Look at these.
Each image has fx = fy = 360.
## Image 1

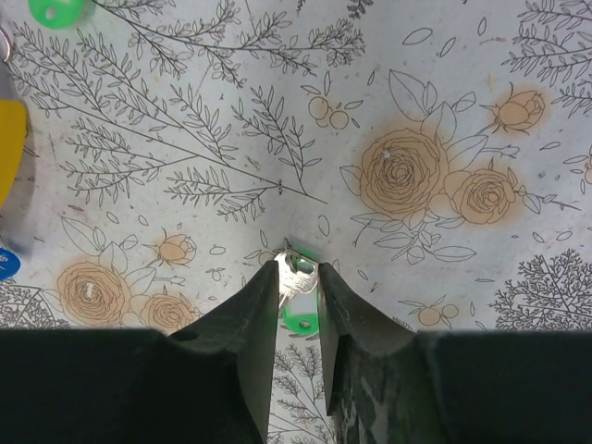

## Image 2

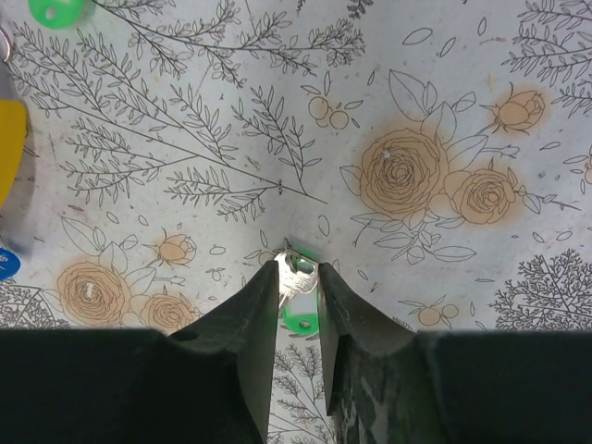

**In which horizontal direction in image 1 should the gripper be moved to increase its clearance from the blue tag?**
right

